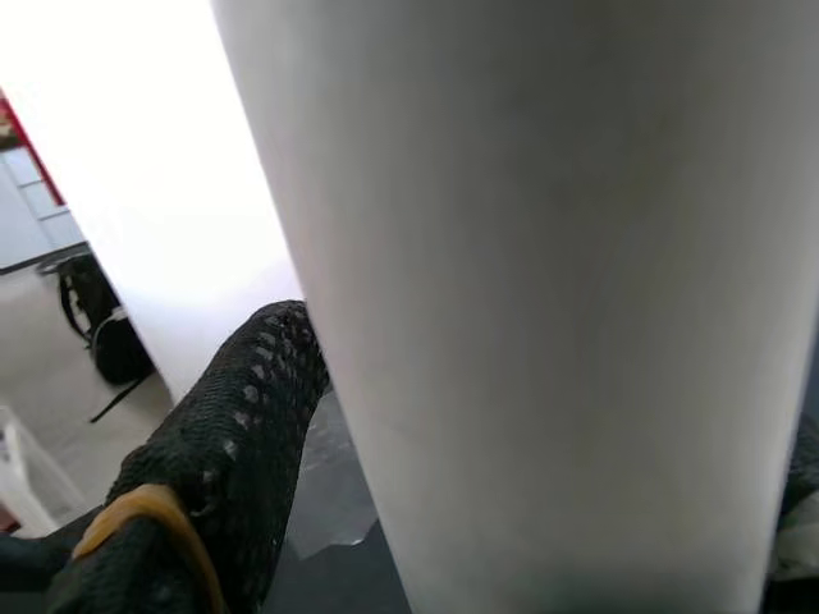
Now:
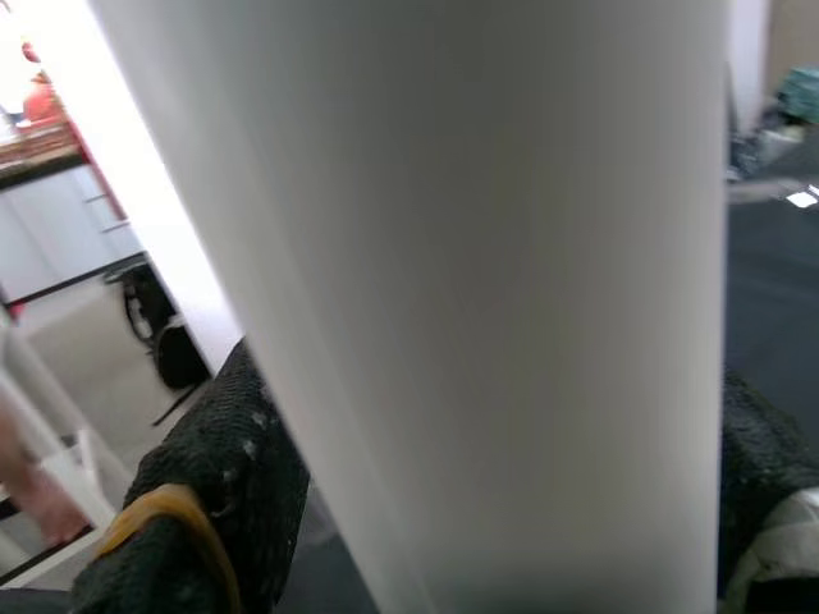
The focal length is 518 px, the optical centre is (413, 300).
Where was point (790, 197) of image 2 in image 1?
hidden
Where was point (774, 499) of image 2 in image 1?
on the gripper
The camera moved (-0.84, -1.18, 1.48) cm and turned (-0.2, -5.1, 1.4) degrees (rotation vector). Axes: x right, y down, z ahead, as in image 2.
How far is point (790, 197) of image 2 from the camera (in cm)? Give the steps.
Same point in image 1: hidden, so can't triangulate
Depth ≈ 44.0 cm
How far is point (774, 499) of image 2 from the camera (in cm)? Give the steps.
Same point in image 1: it moves with the camera, so can't triangulate
Depth ≈ 5.7 cm
